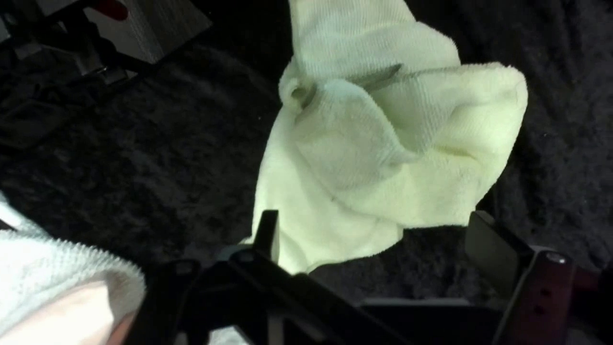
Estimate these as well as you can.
Is it more than 40 cm from the camera to pixel column 451, row 67?
Options: Yes | No
No
Which of these is closer to the viewer: pixel column 572, row 126 or pixel column 434, row 81?
Options: pixel column 434, row 81 | pixel column 572, row 126
pixel column 434, row 81
Say the depth of the pale-green cloth at pixel column 355, row 157.
Options: 22.5 cm | 13.1 cm | 4.4 cm | 7.6 cm
22.5 cm
Looking at this photo, what's the depth of pixel column 304, row 149?
Options: 8.7 cm | 23.5 cm | 14.3 cm
23.5 cm
Give the 3D distance separating pixel column 304, row 149 and the pale-green cloth at pixel column 355, row 157.
Options: 1.6 cm | 3.5 cm
3.5 cm
If you measured straight from pixel column 451, row 67 to pixel column 468, row 46 with a ruler, what would you get?
Options: 2.8 cm | 1.7 cm | 1.0 cm | 4.6 cm
4.6 cm
